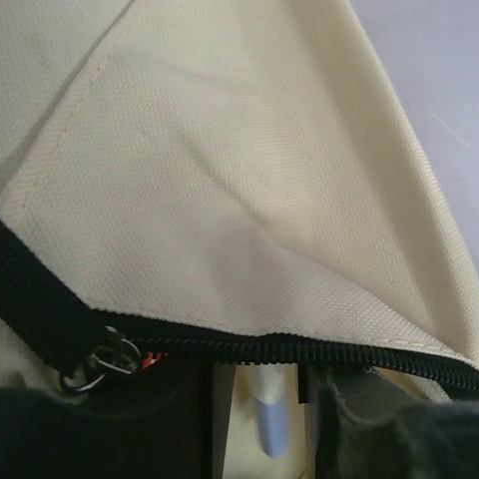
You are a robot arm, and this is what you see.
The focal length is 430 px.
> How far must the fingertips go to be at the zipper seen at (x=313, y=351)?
5.0 cm
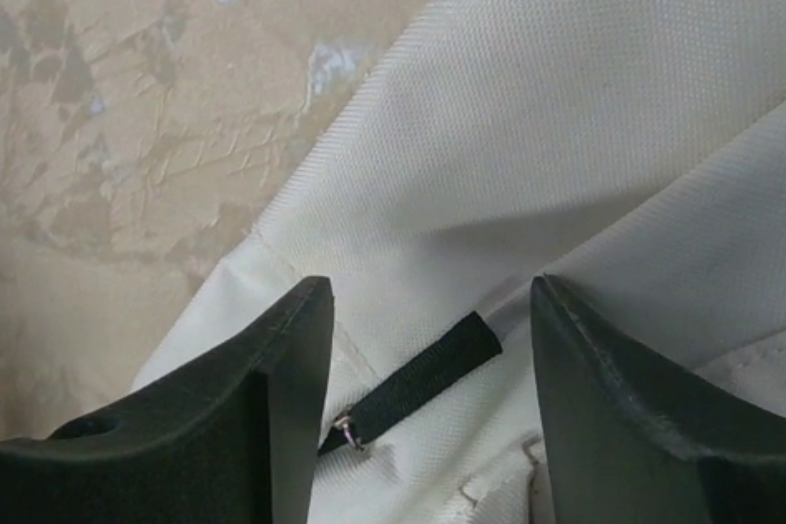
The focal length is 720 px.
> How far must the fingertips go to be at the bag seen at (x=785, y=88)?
7.7 cm
